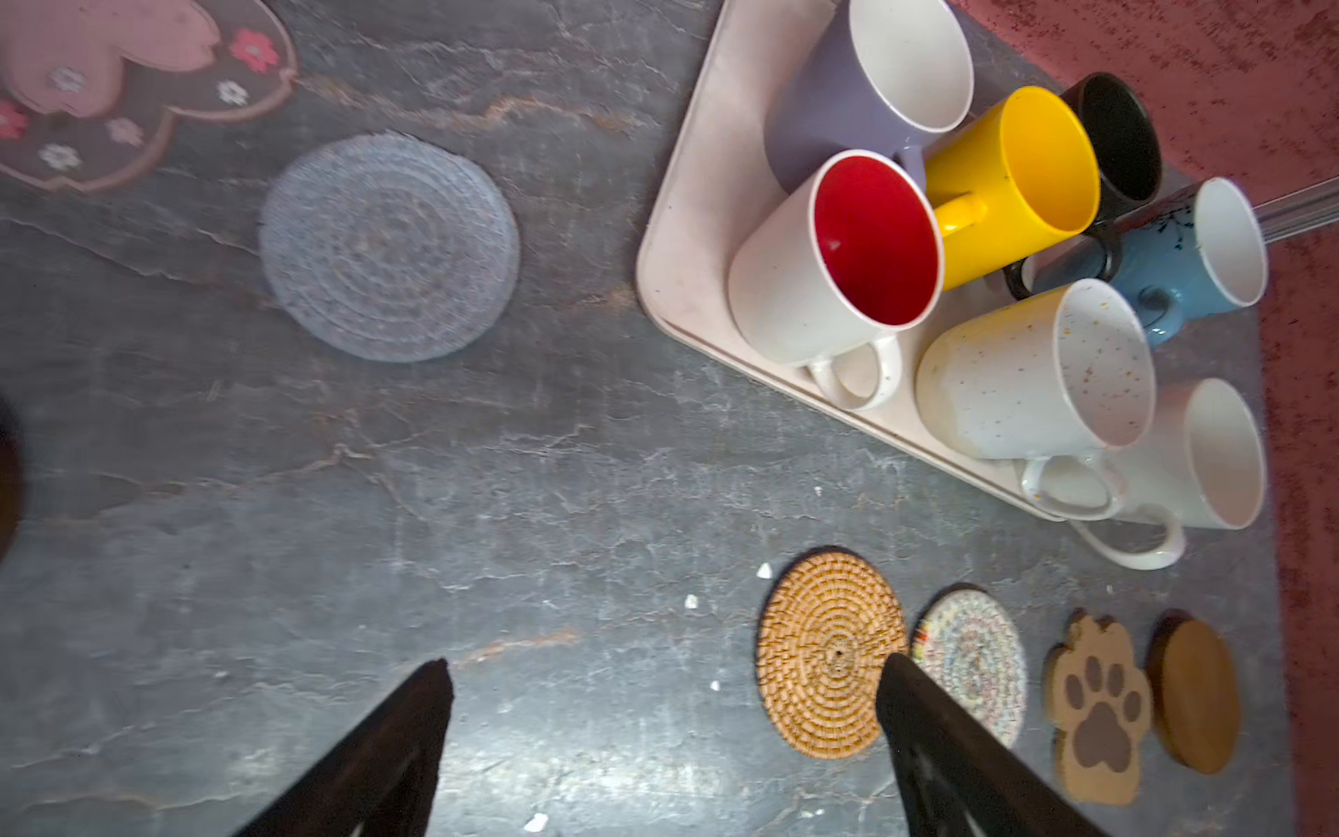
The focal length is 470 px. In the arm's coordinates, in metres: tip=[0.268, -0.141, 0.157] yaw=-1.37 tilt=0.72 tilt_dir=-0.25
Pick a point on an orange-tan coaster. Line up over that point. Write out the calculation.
Orange-tan coaster: at (830, 632)
Spot straight below the gripper: (552, 577)
Gap right in the image: about 0.162 m
Gap up in the image: about -0.038 m
Image right, in the arm's axes = (cos(yaw), sin(yaw)) = (cos(-1.37), sin(-1.37)) = (0.199, -0.980)
Image up, in the arm's axes = (-sin(yaw), cos(yaw)) = (0.980, 0.199)
Move = gap right * image right + gap up * image up = 0.162 * (0.199, -0.980) + (-0.038) * (0.980, 0.199) = (-0.005, -0.166) m
Target = tip + move = (0.268, -0.141) + (-0.005, -0.166) = (0.263, -0.307) m
Distance to move = sqrt((-0.005)^2 + (-0.166)^2) = 0.166 m
Lined up to begin with (within 0.02 m)? 0.166 >= 0.02, so no
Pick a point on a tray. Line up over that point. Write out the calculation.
Tray: at (718, 190)
Spot straight below the gripper: (552, 577)
Gap right in the image: about 0.094 m
Gap up in the image: about 0.212 m
Image right, in the arm's axes = (cos(yaw), sin(yaw)) = (cos(-1.37), sin(-1.37)) = (0.199, -0.980)
Image up, in the arm's axes = (-sin(yaw), cos(yaw)) = (0.980, 0.199)
Move = gap right * image right + gap up * image up = 0.094 * (0.199, -0.980) + 0.212 * (0.980, 0.199) = (0.226, -0.050) m
Target = tip + move = (0.268, -0.141) + (0.226, -0.050) = (0.494, -0.191) m
Distance to move = sqrt(0.226^2 + (-0.050)^2) = 0.231 m
Lined up to begin with (within 0.02 m)? 0.231 >= 0.02, so no
